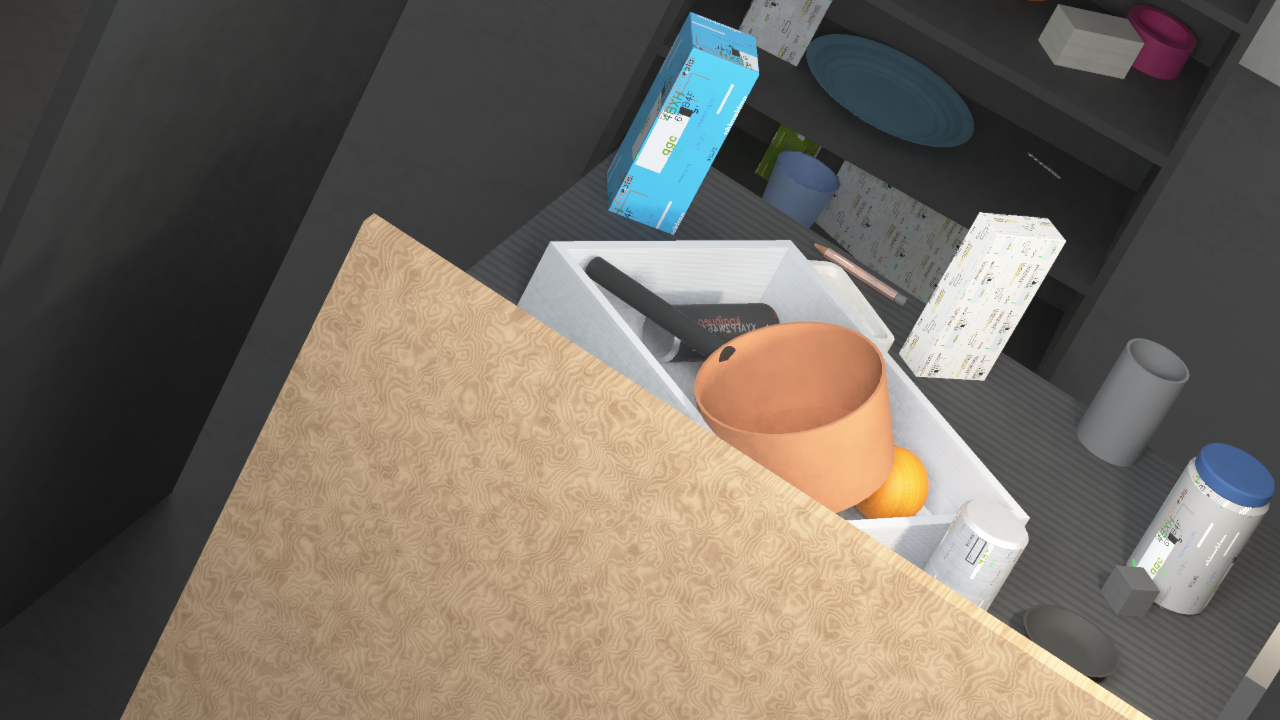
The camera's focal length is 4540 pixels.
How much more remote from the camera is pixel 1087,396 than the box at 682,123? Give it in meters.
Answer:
1.70 m.
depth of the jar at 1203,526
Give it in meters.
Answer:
4.16 m.
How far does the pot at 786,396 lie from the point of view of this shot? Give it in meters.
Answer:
4.10 m.
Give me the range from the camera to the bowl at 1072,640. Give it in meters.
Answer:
4.09 m.
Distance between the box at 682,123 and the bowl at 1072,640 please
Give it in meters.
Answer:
0.63 m.
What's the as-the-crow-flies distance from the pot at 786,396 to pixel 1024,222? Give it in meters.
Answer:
0.36 m.
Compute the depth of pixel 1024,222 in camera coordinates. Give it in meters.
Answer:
4.33 m.
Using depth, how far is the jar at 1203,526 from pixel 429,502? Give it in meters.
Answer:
0.78 m.
